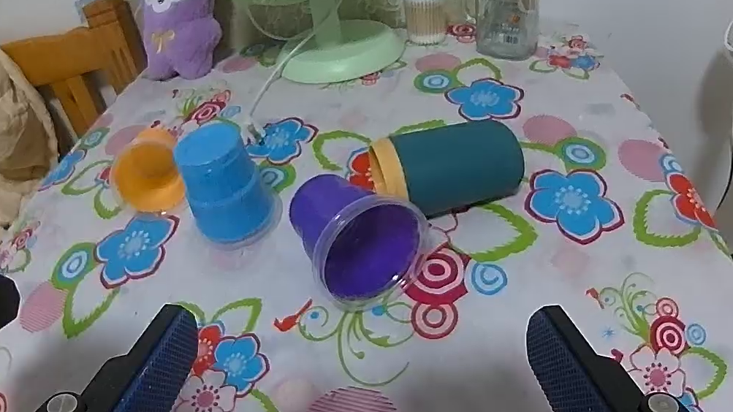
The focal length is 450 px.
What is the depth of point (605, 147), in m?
0.375
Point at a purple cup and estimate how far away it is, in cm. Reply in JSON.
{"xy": [358, 240], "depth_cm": 32.1}
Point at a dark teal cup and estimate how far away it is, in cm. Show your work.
Location: (449, 167)
Edge pixels: (440, 127), (455, 209)
Apparent span = √((455 - 440)² + (209 - 127)²) = 83 px
Physical span ≈ 6.2 cm
Distance = focal length · physical span / apparent span = 450 · 6.2 / 83 = 33.6 cm
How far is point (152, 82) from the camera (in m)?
0.644
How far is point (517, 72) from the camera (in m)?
0.503
